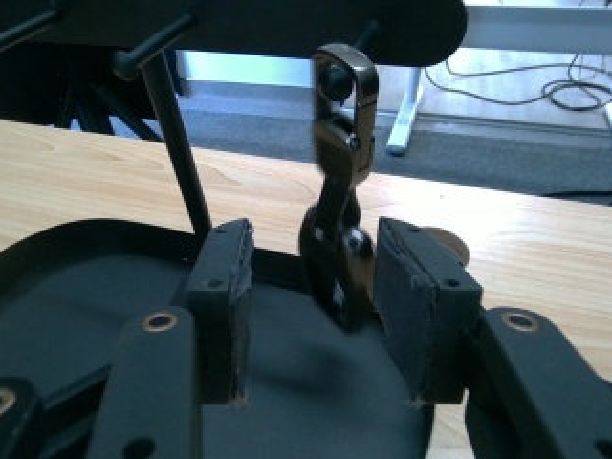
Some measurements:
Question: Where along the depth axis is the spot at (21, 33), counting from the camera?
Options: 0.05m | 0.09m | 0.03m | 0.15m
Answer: 0.15m

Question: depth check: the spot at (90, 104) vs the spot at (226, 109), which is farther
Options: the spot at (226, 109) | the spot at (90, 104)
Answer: the spot at (226, 109)

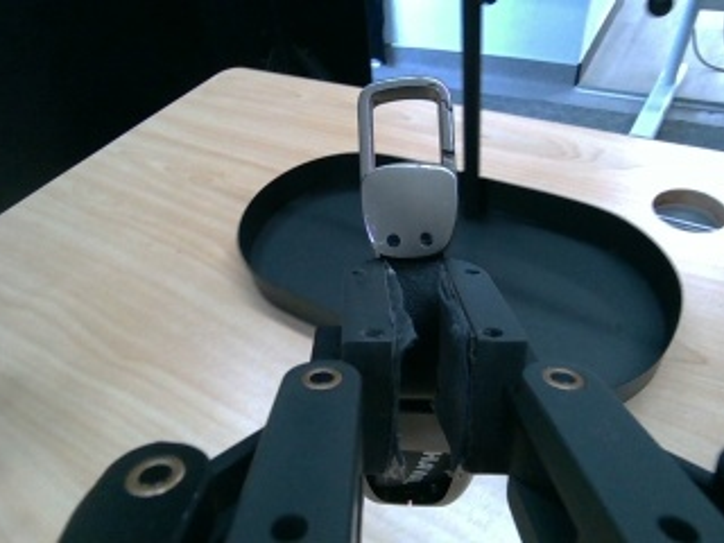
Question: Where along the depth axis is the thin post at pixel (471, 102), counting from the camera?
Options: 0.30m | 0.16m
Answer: 0.30m

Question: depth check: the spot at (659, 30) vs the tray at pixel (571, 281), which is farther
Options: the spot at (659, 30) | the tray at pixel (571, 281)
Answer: the spot at (659, 30)

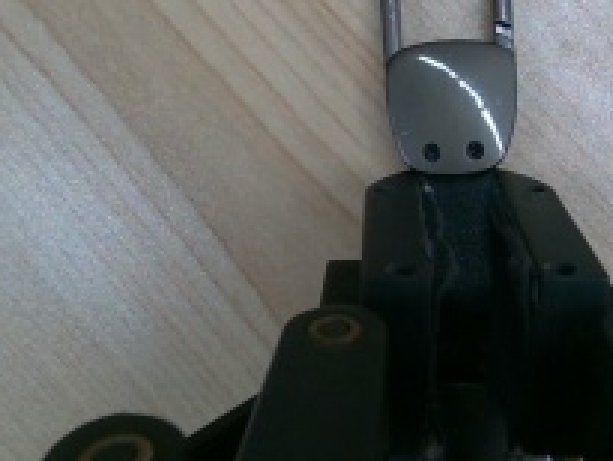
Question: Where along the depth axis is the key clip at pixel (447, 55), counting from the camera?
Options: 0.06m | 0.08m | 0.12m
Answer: 0.08m

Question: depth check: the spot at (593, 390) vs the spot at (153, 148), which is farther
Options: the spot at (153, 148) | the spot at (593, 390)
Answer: the spot at (153, 148)

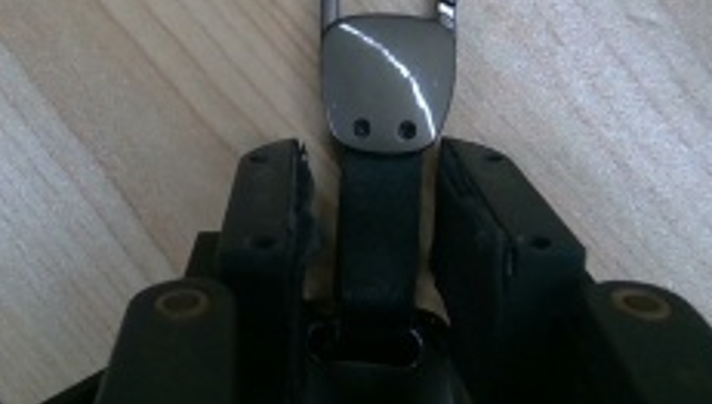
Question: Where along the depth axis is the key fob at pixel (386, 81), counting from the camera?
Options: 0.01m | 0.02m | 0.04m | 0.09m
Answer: 0.09m

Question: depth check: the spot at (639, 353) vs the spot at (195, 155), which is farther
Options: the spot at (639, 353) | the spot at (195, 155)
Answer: the spot at (195, 155)

